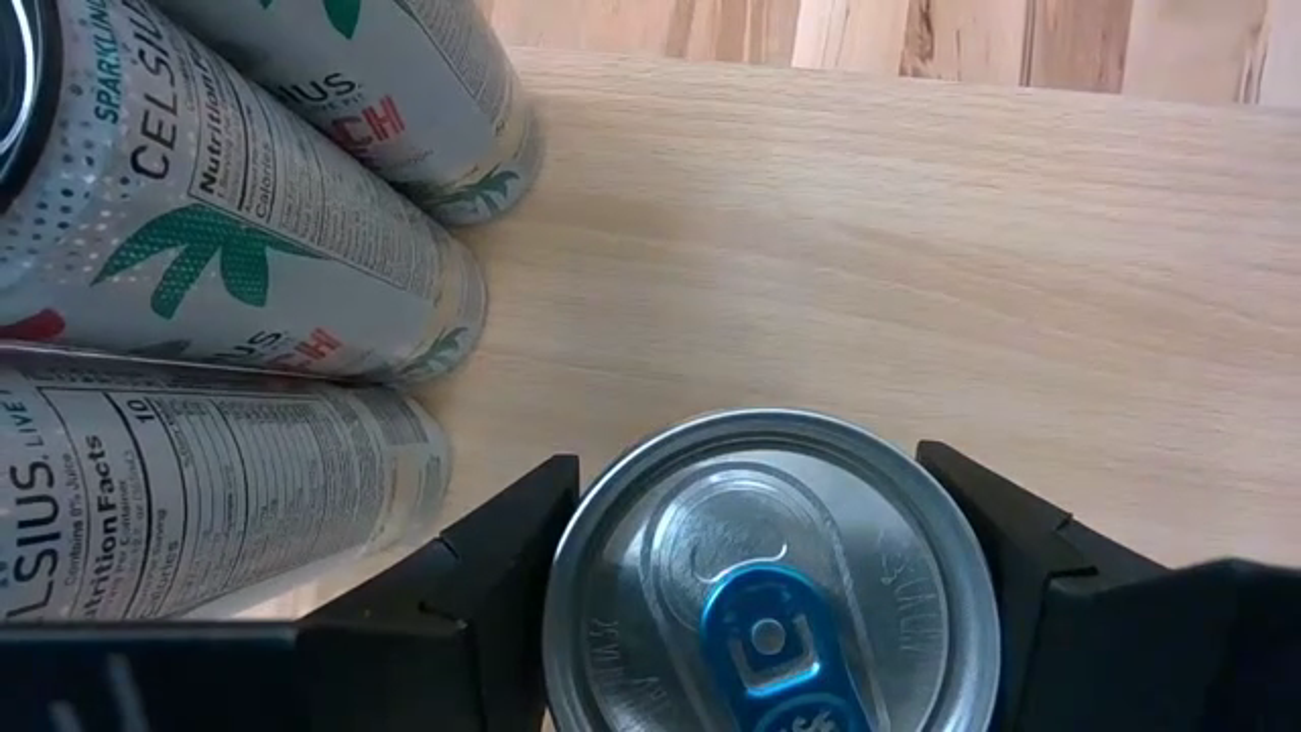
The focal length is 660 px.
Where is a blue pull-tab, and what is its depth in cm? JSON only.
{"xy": [769, 580], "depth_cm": 6.8}
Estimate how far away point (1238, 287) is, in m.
0.211
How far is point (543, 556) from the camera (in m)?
0.082
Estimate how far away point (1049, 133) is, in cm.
22.0
